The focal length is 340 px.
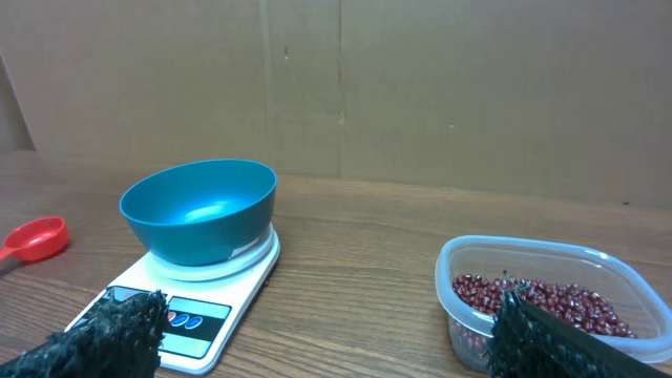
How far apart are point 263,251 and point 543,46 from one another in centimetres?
48.4

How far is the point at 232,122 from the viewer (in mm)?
679

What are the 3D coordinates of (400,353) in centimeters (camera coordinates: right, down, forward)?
(5.9, 14.6, 29.8)

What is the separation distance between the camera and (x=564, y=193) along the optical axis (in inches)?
21.99

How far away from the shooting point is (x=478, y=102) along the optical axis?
54.2 centimetres

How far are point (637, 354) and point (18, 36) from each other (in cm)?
111.7

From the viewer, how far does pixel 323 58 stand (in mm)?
583

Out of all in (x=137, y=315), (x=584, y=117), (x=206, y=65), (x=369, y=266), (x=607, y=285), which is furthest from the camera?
(x=206, y=65)

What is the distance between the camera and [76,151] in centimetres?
83.2

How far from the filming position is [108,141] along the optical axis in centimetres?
78.9

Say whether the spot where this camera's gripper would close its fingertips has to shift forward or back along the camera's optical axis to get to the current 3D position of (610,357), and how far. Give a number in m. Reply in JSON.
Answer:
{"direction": "back", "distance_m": 0.034}

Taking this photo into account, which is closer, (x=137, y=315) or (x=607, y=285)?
(x=137, y=315)

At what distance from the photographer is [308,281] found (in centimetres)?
38.7

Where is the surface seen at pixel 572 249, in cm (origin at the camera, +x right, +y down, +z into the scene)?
(21.8, 5.6, 30.7)

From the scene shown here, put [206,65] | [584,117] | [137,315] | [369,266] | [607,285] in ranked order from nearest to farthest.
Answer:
1. [137,315]
2. [607,285]
3. [369,266]
4. [584,117]
5. [206,65]

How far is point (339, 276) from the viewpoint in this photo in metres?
0.393

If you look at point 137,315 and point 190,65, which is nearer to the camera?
point 137,315

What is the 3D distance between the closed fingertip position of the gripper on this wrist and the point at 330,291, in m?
0.288

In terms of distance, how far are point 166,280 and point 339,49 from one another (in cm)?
43.4

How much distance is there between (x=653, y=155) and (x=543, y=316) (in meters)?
0.609

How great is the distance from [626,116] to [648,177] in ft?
0.351

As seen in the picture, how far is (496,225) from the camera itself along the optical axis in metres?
0.486

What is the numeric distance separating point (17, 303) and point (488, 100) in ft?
2.185

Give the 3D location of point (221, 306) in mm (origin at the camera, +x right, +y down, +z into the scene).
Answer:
(-108, 114, 326)

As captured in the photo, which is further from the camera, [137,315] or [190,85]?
[190,85]

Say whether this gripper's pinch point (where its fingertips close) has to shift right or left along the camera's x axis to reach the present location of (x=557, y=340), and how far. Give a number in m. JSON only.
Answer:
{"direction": "right", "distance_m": 0.047}

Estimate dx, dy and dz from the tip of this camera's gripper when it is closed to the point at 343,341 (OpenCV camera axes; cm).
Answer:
(1.0, 10.7, 21.7)
